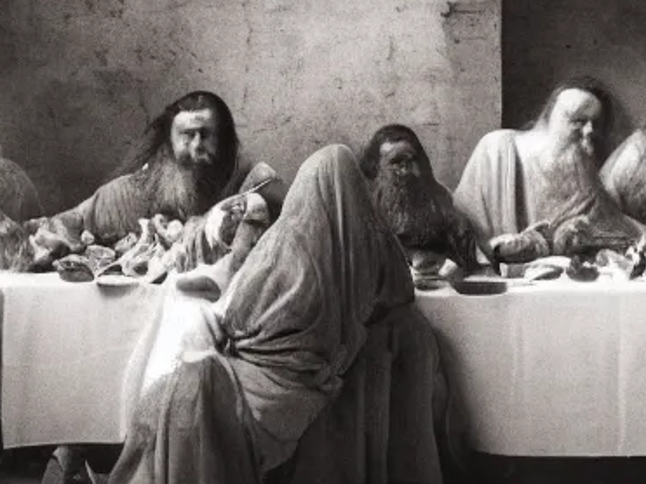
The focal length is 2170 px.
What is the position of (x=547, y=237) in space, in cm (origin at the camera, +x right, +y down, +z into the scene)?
(84, -2, 836)

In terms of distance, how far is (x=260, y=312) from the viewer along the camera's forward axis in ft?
21.3

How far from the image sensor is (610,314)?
721 cm

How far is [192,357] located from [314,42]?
3844 millimetres

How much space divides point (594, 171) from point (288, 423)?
8.73ft

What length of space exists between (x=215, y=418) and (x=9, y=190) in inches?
104

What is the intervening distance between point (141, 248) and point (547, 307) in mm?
1433

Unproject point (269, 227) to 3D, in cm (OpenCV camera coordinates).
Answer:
(-17, -5, 684)

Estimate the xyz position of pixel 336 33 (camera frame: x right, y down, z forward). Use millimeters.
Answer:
(60, -949, 9949)

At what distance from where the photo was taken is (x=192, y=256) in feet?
24.4

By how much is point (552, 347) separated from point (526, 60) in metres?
3.28

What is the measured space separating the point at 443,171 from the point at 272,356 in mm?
3604

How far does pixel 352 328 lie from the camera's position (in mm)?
6690

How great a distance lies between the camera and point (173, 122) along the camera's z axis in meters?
8.71

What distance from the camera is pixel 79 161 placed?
33.0 ft

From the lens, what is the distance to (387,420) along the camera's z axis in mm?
7052

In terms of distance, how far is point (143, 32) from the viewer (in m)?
9.99

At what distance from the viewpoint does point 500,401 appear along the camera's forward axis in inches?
286
